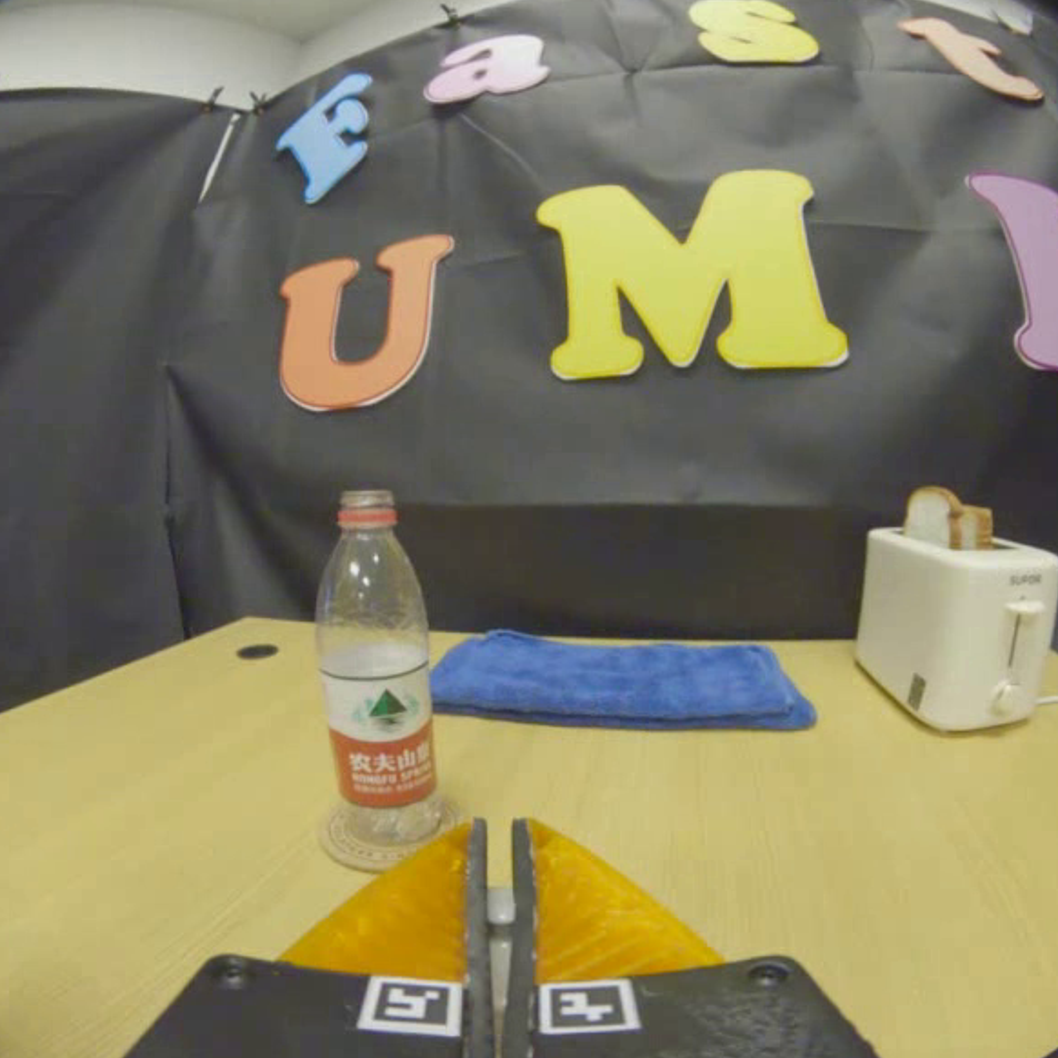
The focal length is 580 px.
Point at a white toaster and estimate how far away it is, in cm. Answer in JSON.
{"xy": [960, 606], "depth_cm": 35.3}
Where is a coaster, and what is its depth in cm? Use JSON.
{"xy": [369, 857], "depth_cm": 30.0}
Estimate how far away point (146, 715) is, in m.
0.51
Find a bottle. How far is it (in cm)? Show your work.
Position in the image: (369, 593)
Edge pixels: (321, 675), (428, 665)
Size in pixels = sqrt((428 - 321)**2 + (675 - 665)**2) = 107 px
True size ~ 5.9 cm
Distance = focal length * true size / size in pixels = 580 * 5.9 / 107 = 32.0 cm
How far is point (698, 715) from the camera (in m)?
0.46
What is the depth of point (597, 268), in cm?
67.3
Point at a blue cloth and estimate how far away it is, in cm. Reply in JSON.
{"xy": [531, 678], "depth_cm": 54.8}
